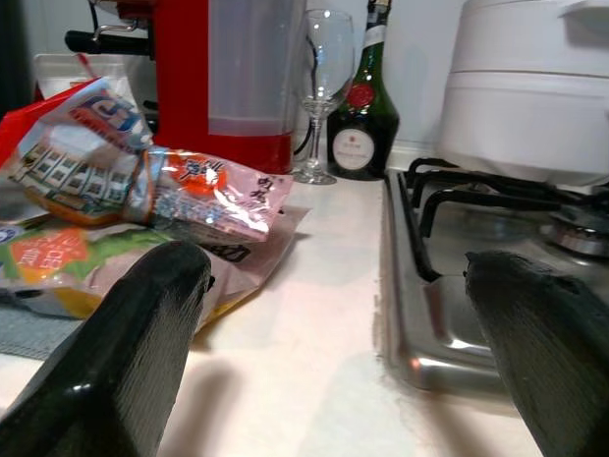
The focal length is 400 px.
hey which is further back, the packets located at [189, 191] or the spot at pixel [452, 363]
packets located at [189, 191]
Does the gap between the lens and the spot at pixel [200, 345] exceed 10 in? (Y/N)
N
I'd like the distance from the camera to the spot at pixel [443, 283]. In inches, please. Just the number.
8.2
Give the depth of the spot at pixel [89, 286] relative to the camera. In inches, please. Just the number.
6.1
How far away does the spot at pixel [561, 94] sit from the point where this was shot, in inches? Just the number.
14.0
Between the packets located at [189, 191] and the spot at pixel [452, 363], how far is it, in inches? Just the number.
5.4
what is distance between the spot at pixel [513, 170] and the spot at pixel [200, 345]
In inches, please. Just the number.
13.7
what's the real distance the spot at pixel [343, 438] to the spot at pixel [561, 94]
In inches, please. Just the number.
14.4
